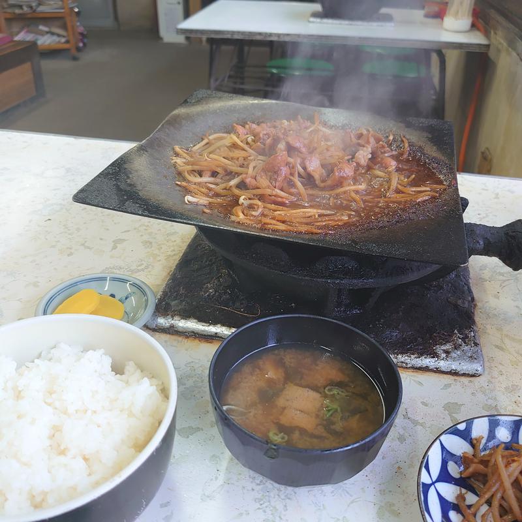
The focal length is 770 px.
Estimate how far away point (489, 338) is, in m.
0.60
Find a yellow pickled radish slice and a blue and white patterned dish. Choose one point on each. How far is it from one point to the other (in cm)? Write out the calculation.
Yellow pickled radish slice: at (79, 303), depth ≈ 57.3 cm
Blue and white patterned dish: at (106, 286), depth ≈ 61.6 cm
Difference in the image plane ≈ 1.5 cm
Depth difference = 61.6 - 57.3 = 4.3 cm
Total distance = √(difference in the image plane² + depth difference²) = √(1.5² + 4.3²) = 4.6 cm
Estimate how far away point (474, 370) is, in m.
0.56
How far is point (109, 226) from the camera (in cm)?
73.1
